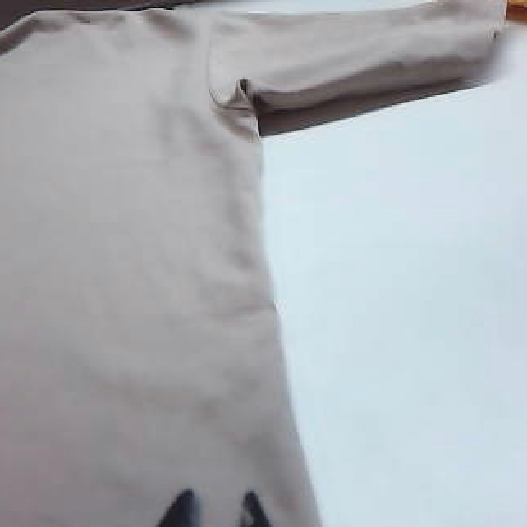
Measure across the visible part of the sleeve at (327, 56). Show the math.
Physical size ≈ 21.1 cm
Endpoints: (209, 65), (491, 45)
Apparent size = √((491 - 209)² + (65 - 45)²) = 283 px
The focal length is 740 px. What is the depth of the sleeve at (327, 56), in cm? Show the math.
Distance = focal length · physical size / apparent size = 740 · 21.1 / 283 = 55.2 cm
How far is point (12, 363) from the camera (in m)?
0.339
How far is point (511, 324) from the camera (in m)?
0.318
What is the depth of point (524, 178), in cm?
41.0
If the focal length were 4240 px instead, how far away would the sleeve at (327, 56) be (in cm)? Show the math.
Distance = focal length · physical size / apparent size = 4240 · 21.1 / 283 = 316.1 cm
